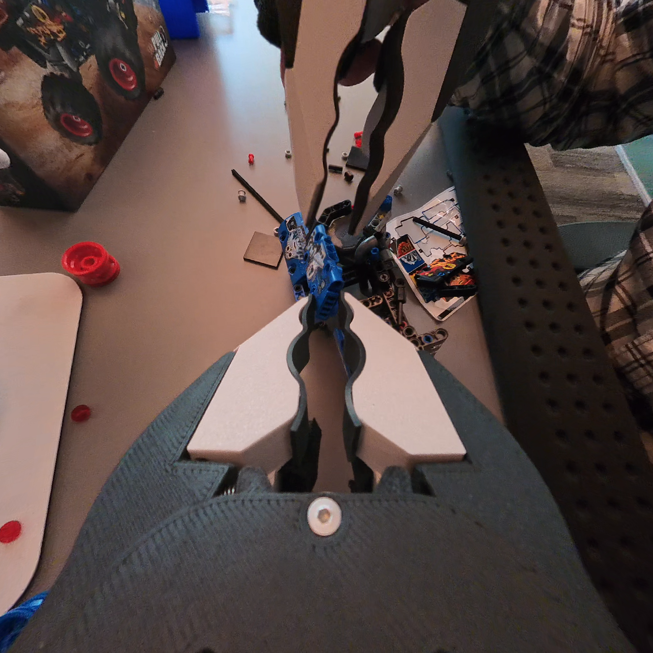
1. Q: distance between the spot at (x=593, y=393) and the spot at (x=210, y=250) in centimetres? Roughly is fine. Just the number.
34
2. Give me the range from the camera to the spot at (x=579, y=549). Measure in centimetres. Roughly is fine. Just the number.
17
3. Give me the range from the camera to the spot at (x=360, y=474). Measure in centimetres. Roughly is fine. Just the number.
19
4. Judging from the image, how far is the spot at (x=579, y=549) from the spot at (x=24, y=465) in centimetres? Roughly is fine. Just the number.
36
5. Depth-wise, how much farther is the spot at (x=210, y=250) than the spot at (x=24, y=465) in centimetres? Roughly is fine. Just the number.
8
